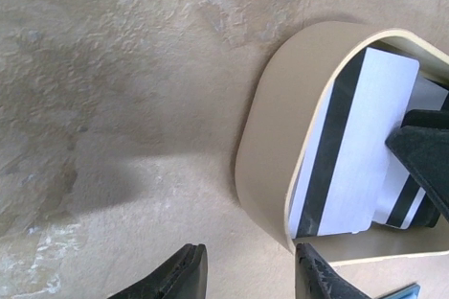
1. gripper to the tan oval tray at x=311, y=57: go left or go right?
Pretty sure it's right.
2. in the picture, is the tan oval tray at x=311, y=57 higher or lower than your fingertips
The tan oval tray at x=311, y=57 is higher in the picture.
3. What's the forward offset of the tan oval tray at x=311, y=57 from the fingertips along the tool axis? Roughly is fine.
0.06 metres or so.
